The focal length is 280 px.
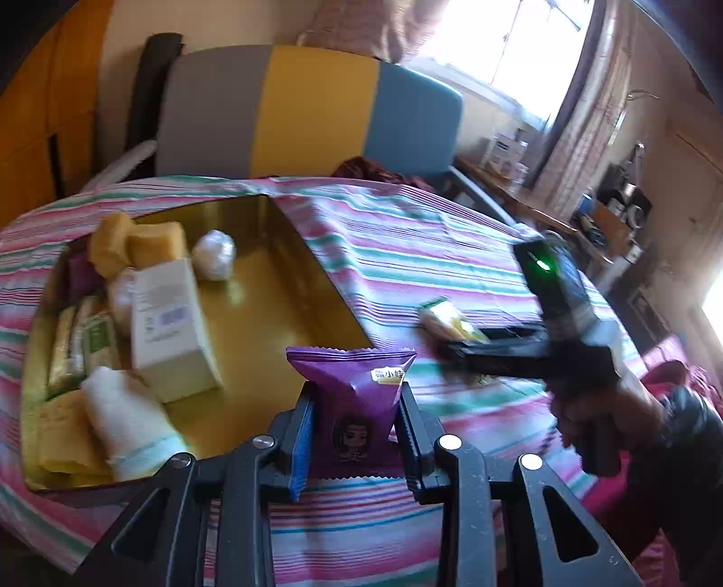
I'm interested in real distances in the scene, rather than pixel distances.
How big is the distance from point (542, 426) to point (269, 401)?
0.28m

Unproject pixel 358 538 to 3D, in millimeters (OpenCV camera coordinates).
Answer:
(2, 146, 139)

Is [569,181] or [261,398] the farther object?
[569,181]

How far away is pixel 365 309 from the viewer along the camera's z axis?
0.27 metres

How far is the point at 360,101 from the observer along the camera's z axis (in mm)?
746

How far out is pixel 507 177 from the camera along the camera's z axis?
108.1cm

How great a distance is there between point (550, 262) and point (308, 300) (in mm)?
211

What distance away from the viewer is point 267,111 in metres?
0.70

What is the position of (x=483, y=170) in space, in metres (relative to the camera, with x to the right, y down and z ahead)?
(0.618, -0.701, 1.108)

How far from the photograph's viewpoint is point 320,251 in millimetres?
329

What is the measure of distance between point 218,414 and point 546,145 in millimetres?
1882

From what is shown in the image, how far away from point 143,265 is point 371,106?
0.91 metres

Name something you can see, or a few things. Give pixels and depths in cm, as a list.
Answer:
- rolled towel [126,420]: 11.1 cm
- white wrapped ball [214,255]: 22.8 cm
- white box [167,325]: 15.2 cm
- gold tray [271,316]: 25.1 cm
- cracker packet [445,318]: 28.2 cm
- purple snack packet [354,397]: 9.5 cm

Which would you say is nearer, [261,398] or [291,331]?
[261,398]

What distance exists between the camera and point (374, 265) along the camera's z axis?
0.35 metres

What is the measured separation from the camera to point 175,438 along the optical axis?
13.5 cm

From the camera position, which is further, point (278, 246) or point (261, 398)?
point (278, 246)

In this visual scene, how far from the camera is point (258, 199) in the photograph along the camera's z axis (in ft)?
0.98
